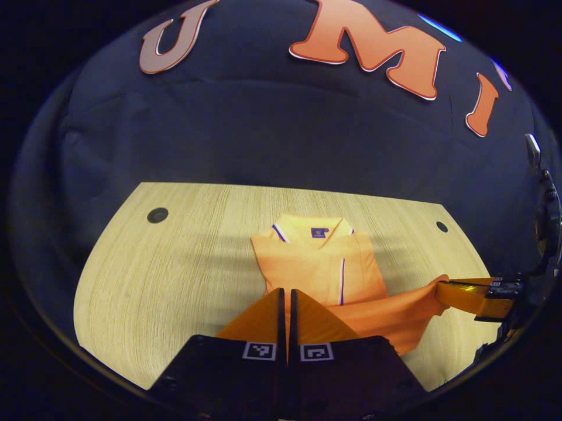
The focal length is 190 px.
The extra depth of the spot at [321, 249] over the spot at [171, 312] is 13.9 cm.
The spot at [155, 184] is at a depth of 49.1 cm.
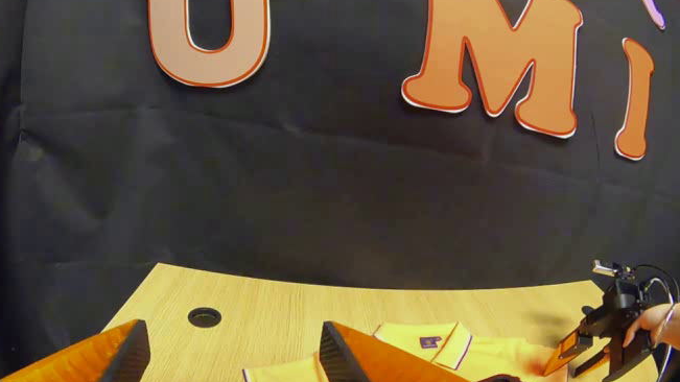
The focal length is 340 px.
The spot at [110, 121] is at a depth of 47.2 cm.
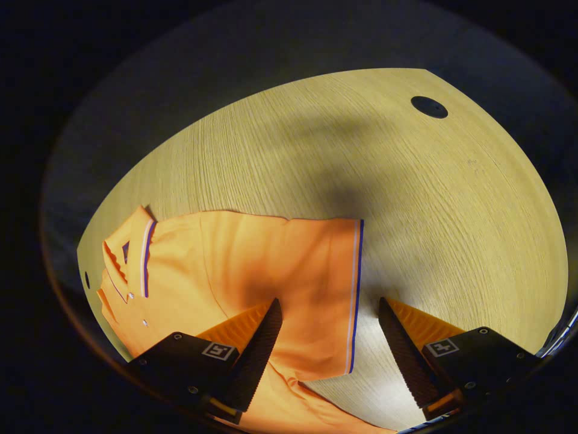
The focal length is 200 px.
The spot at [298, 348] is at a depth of 13.0 cm.
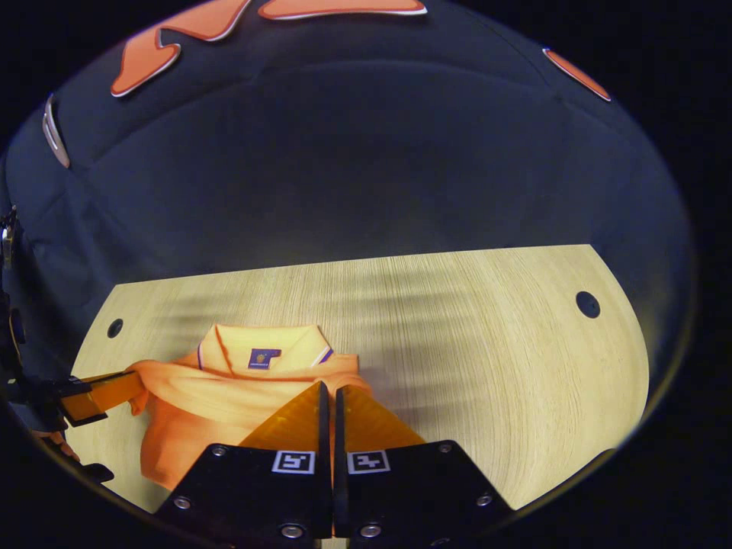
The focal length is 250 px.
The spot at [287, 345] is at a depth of 26.2 cm.
